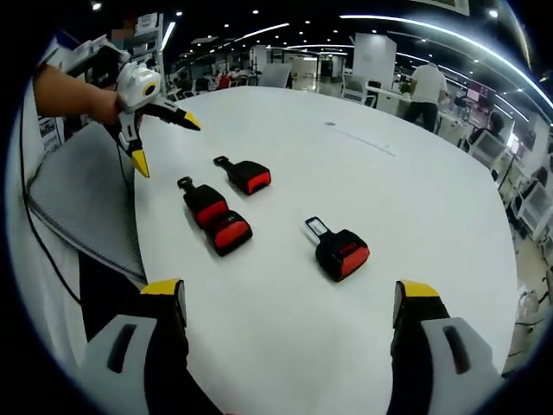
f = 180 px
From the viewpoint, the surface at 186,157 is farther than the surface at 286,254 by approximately 0.192 m.
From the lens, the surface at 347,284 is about 0.187 m away.
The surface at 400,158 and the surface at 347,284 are 0.455 m apart.
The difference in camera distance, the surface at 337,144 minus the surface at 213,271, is 0.289 m.
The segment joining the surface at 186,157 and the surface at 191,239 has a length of 0.275 m.
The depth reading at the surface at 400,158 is 0.456 m.
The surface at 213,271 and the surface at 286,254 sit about 0.091 m from each other.
